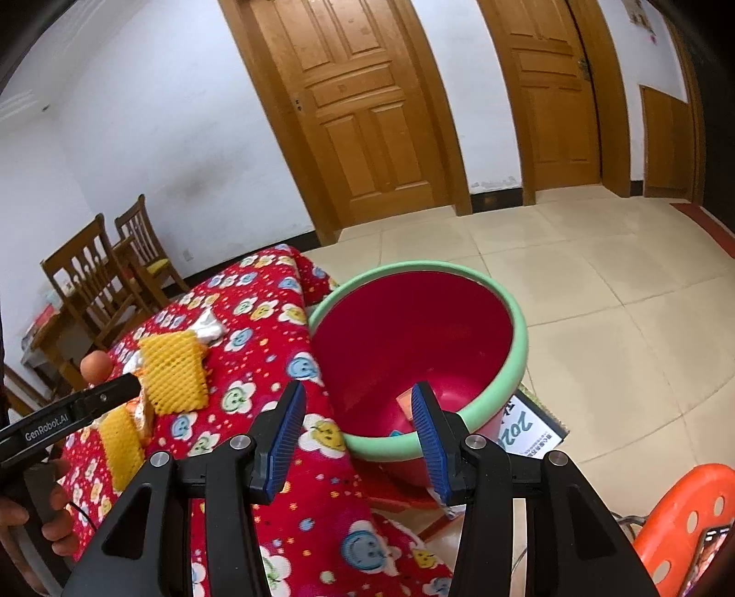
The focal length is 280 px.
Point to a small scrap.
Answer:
(404, 400)

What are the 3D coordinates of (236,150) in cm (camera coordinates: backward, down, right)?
(-140.3, -100.3, -76.4)

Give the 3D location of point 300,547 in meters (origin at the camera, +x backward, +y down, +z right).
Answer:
(-0.121, 0.135, -0.035)

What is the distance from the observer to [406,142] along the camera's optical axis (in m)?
1.503

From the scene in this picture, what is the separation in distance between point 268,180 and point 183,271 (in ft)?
3.776

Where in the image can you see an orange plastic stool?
(680, 519)

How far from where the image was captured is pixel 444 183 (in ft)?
5.411

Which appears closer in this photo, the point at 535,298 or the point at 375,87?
the point at 535,298

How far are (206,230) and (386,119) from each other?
1447 mm

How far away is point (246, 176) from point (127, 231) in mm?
998

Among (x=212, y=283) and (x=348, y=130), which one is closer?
(x=212, y=283)

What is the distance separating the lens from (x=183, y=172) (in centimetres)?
147.6

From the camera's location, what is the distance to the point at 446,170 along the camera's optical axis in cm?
151.9

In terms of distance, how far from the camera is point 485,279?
28.5 centimetres

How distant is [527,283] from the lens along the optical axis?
993 mm

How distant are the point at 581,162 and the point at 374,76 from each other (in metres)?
1.554

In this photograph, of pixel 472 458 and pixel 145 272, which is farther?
pixel 145 272

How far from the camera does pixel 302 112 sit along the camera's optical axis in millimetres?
1411

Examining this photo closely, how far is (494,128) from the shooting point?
3.919ft
